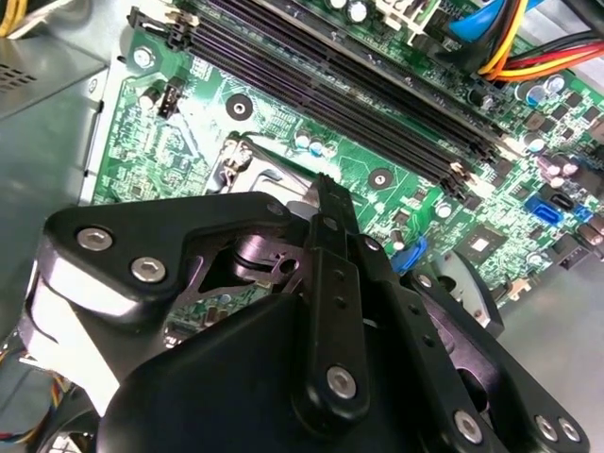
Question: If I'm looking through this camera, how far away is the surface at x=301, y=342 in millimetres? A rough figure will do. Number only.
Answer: 74

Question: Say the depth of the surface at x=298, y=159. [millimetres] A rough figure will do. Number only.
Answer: 179

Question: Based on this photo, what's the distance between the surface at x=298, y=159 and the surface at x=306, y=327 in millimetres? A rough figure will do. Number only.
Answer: 115

